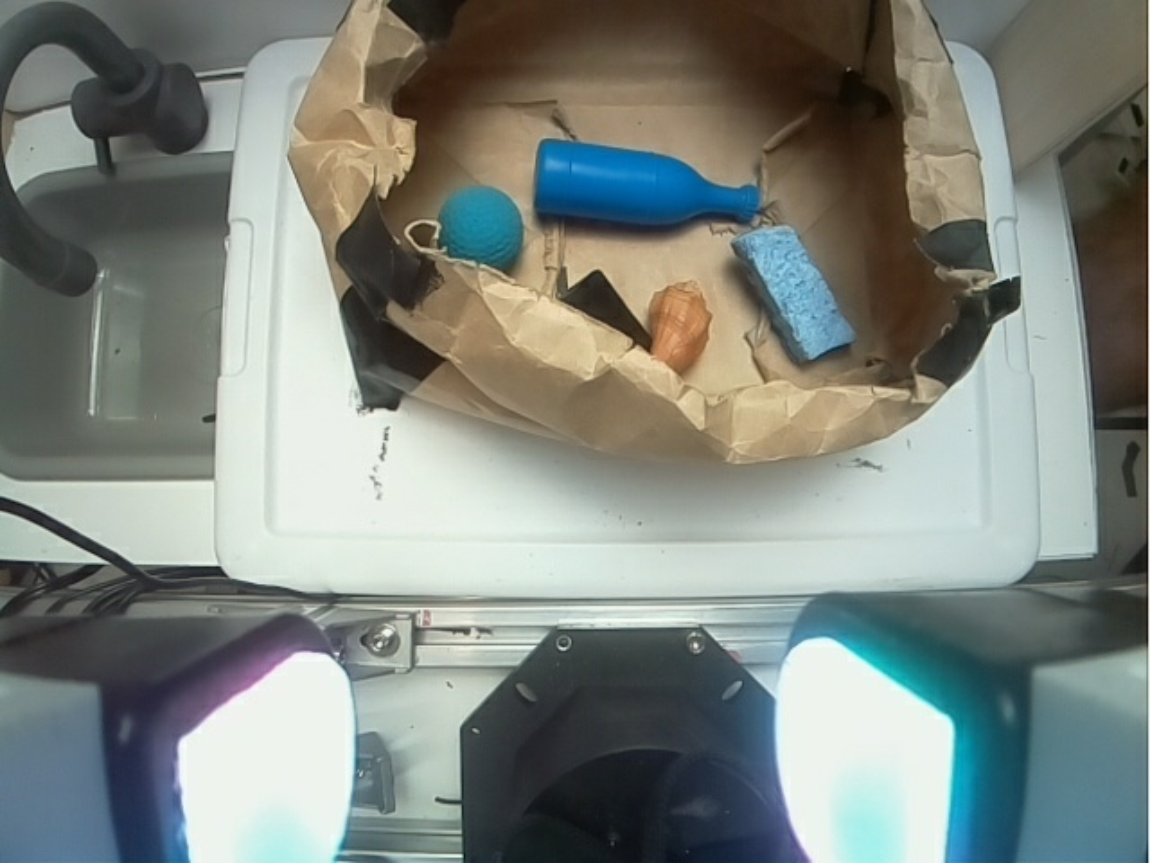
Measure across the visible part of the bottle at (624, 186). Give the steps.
Actual size ≈ 11.2 cm
Opposite edges: (533, 176), (760, 203)
Size in the image = √((760 − 533)² + (203 − 176)²) = 229 px
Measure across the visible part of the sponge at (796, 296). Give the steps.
Actual size ≈ 6.6 cm
Opposite edges: (759, 228), (827, 353)
Size in the image = √((827 − 759)² + (353 − 228)²) = 142 px
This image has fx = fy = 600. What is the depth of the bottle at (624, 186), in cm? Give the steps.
Distance = focal length × actual size ÷ size in the image = 600 × 11.2 ÷ 229 = 29.3 cm
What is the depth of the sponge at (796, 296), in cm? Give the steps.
Distance = focal length × actual size ÷ size in the image = 600 × 6.6 ÷ 142 = 27.9 cm
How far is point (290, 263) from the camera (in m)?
0.295
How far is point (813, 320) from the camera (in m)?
0.270
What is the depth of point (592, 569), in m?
0.282
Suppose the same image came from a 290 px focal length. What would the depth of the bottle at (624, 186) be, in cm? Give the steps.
Distance = focal length × actual size ÷ size in the image = 290 × 11.2 ÷ 229 = 14.2 cm
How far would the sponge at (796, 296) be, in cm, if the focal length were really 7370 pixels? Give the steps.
Distance = focal length × actual size ÷ size in the image = 7370 × 6.6 ÷ 142 = 342.5 cm
